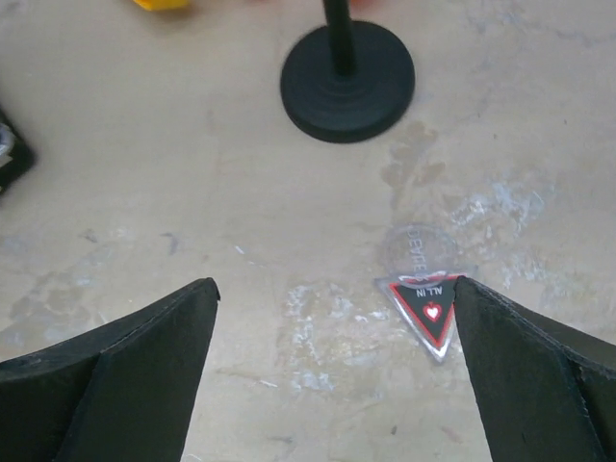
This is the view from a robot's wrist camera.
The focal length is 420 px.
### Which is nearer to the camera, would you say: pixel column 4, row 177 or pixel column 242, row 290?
Pixel column 242, row 290

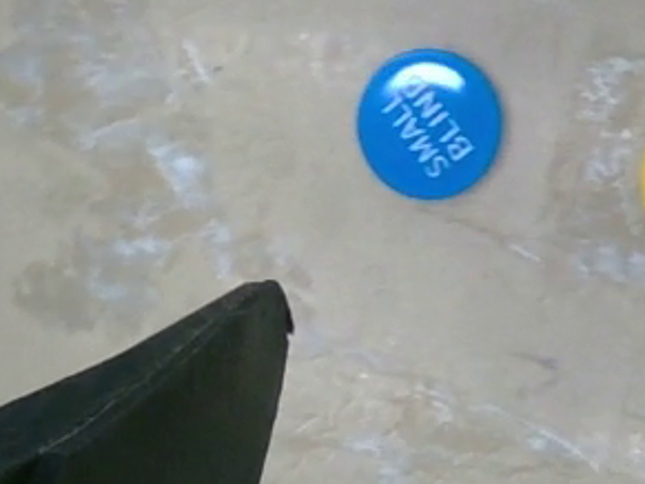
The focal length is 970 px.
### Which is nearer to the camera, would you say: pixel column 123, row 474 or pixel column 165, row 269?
Pixel column 123, row 474

